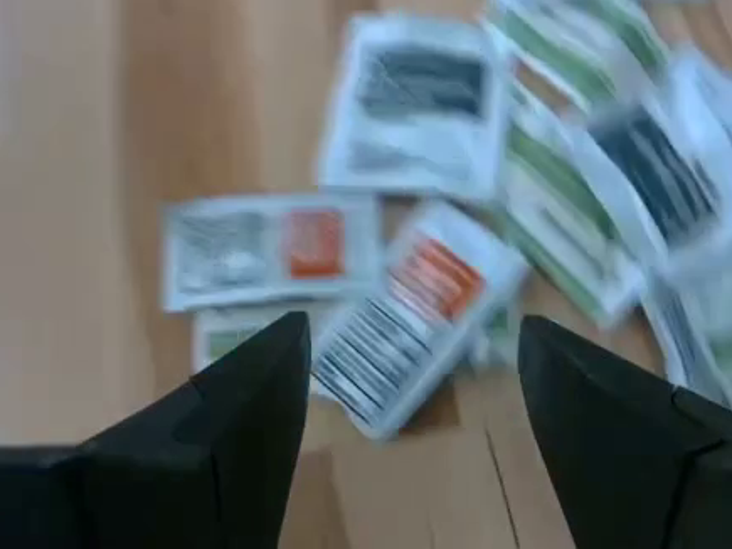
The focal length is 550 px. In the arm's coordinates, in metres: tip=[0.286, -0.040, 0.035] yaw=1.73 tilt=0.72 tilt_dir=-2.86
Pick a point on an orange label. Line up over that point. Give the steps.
Orange label: pixel (436, 285)
Spot straight below the gripper: (429, 369)
Offset right in the image ≈ 0.003 m
Offset up in the image ≈ 0.022 m
Image right, in the arm's axes = (cos(yaw), sin(yaw)) = (cos(1.73), sin(1.73)) = (-0.159, 0.987)
Image up, in the arm's axes = (-sin(yaw), cos(yaw)) = (-0.987, -0.159)
Move = offset right × image right + offset up × image up = 0.003 × (-0.159, 0.987) + 0.022 × (-0.987, -0.159) = (-0.022, -0.001) m
Goal = tip + move = (0.286, -0.040) + (-0.022, -0.001) = (0.264, -0.041) m
Distance to move = √((-0.022)² + (-0.001)²) = 0.022 m
Lined up before the move (within 0.02 m)? 0.022 ≥ 0.02, so no
